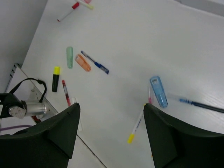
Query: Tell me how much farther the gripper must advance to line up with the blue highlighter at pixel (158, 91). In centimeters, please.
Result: 13.9 centimeters
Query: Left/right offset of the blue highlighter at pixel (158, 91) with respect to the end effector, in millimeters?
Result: 118 millimeters to the right
